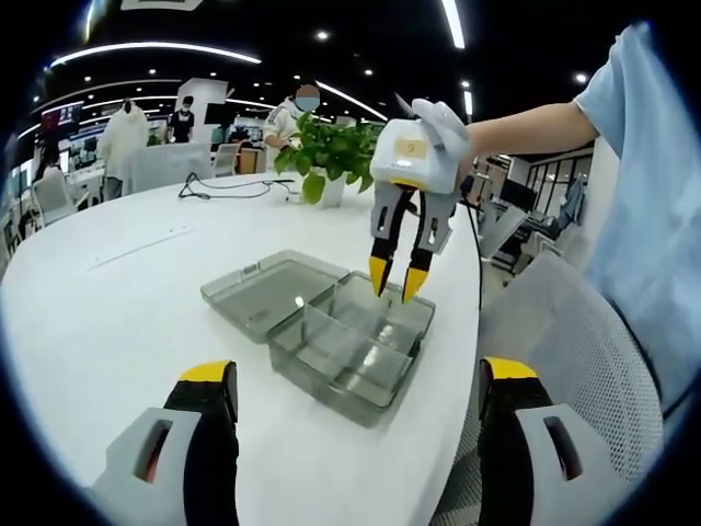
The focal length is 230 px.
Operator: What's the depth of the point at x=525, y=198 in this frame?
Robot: About 279.5 cm
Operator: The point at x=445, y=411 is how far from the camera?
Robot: About 18.2 cm
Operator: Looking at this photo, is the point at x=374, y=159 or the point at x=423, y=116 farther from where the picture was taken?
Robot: The point at x=374, y=159
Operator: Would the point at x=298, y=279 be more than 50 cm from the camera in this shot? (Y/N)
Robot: N
